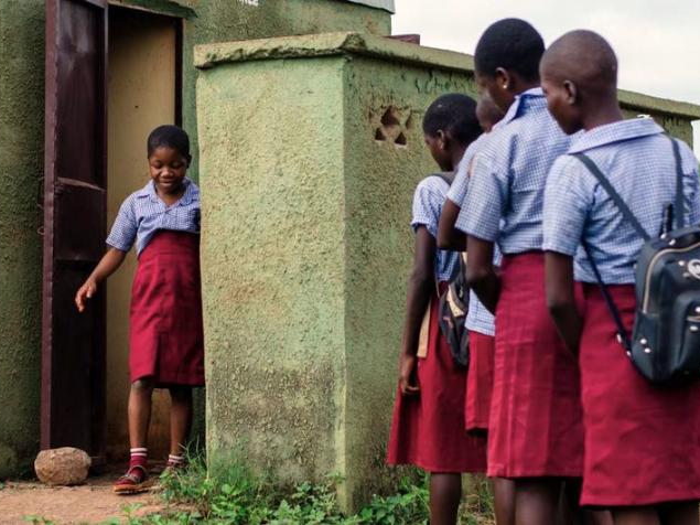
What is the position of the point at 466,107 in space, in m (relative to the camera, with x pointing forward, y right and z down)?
(4.87, 0.39, -0.51)

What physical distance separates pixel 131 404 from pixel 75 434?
423mm

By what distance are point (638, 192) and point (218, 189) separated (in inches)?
105

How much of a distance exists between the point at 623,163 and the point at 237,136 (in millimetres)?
2573

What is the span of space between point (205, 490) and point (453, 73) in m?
2.11

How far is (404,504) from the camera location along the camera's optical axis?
5.77 meters

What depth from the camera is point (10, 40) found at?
22.0 feet

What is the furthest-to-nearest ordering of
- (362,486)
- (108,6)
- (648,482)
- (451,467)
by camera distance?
(108,6) > (362,486) > (451,467) > (648,482)

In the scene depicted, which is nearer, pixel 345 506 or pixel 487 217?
pixel 487 217

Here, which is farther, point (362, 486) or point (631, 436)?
point (362, 486)

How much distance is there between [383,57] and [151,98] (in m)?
2.23

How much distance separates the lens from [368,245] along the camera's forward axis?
5.86 meters

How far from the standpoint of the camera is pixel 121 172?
7932mm

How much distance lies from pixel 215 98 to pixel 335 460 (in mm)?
1566

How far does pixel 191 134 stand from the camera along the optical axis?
7657 mm

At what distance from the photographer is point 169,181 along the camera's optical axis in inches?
255

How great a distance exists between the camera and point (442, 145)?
4911mm

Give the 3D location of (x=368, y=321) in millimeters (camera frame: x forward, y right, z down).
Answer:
(5869, 75, 235)

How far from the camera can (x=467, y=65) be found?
21.1 feet

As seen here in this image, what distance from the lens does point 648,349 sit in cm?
354

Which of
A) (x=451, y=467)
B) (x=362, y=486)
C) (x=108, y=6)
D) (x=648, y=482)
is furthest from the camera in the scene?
(x=108, y=6)

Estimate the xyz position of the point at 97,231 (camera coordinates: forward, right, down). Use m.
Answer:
(6.91, -1.19, -0.15)
